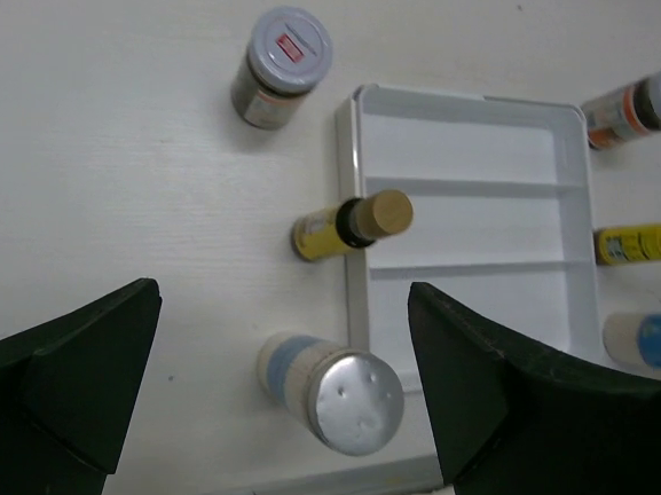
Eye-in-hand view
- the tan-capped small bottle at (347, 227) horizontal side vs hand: right
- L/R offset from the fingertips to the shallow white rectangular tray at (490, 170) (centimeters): 20.9 to the right
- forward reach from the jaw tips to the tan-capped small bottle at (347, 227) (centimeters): 12.0
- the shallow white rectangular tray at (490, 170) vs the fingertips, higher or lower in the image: higher
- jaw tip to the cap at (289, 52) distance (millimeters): 231
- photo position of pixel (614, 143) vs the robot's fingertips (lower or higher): higher
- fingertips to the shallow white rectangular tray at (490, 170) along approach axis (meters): 0.279
